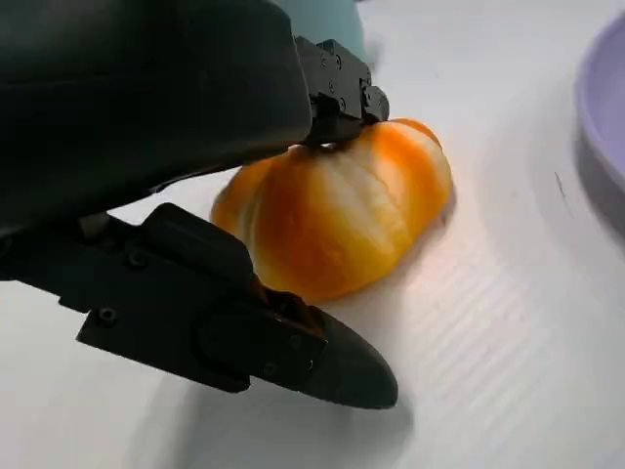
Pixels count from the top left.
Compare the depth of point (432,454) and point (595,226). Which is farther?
Point (595,226).
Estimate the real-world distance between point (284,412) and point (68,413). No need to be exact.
12 centimeters.
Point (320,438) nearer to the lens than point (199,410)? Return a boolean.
True
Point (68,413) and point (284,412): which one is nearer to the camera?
Point (284,412).
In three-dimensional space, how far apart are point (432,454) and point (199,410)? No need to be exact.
9 centimeters.
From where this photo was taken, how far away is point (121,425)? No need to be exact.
17 centimeters.
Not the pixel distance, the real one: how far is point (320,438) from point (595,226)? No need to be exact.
12 centimeters.
